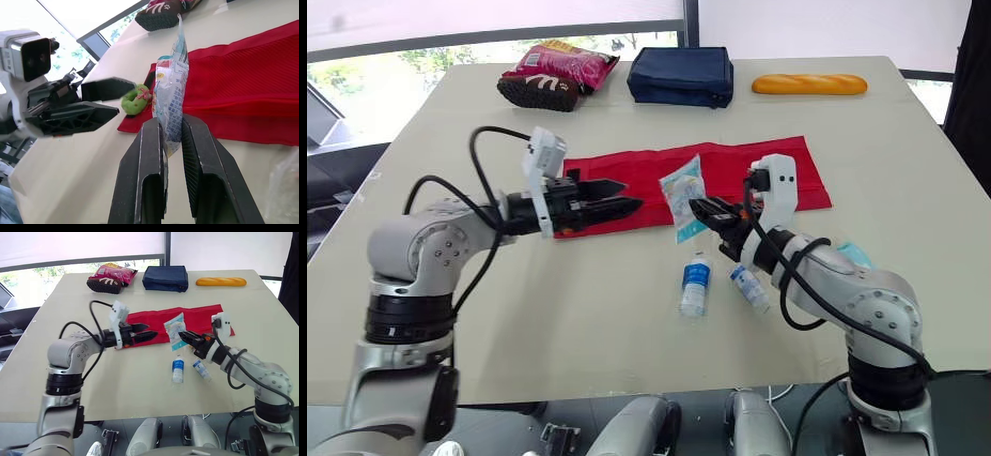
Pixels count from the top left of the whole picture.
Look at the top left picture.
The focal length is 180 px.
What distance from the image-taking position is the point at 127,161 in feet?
0.22

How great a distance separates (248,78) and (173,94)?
0.20 meters

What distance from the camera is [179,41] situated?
3.93 inches

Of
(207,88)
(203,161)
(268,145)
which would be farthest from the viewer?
(207,88)

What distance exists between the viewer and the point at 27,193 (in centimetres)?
43.5

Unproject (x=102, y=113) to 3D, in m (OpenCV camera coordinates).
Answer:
(-0.045, 0.001, 0.174)

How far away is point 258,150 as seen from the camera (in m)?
0.18

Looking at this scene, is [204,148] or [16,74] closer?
[204,148]

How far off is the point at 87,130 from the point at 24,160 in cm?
54.8

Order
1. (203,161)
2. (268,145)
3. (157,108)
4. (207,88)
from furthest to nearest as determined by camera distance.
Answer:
(207,88), (268,145), (157,108), (203,161)

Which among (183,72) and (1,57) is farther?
(1,57)

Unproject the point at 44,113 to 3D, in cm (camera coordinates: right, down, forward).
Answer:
(-11.0, 0.2, 18.8)

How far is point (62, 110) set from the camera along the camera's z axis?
0.18m

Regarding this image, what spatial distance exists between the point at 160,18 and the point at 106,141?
364 mm

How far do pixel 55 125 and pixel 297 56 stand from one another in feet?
0.95

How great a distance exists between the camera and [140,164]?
63 millimetres

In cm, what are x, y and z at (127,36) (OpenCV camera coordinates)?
(-8.6, -29.7, 70.9)

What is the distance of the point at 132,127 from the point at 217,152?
27.8cm

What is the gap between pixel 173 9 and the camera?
46.8cm

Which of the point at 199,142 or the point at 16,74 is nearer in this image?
the point at 199,142

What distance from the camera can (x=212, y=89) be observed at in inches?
10.44

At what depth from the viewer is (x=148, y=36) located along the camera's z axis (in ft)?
1.88

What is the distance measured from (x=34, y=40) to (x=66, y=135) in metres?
0.10
